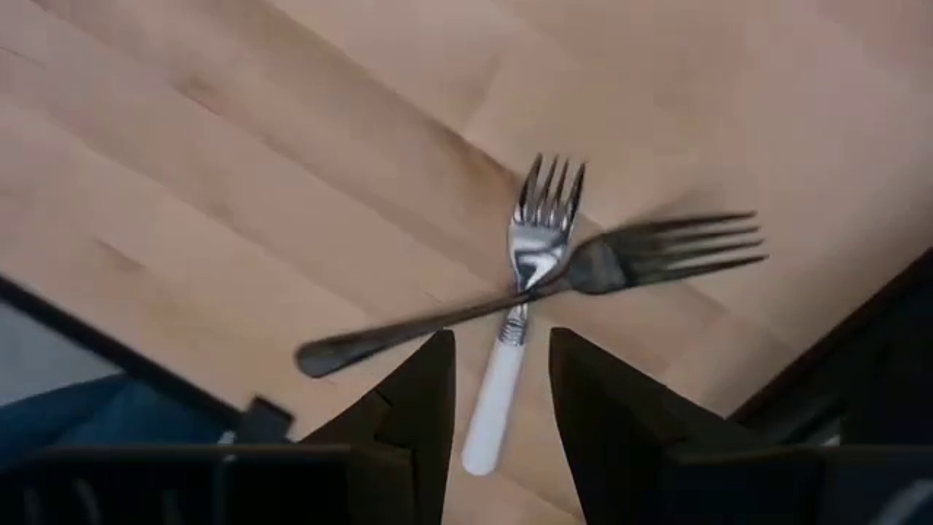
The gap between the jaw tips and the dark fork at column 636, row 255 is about 9.4 cm.
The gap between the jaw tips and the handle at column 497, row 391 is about 11.7 cm.
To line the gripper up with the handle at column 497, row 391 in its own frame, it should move 0.5 cm to the right and 7.7 cm down.
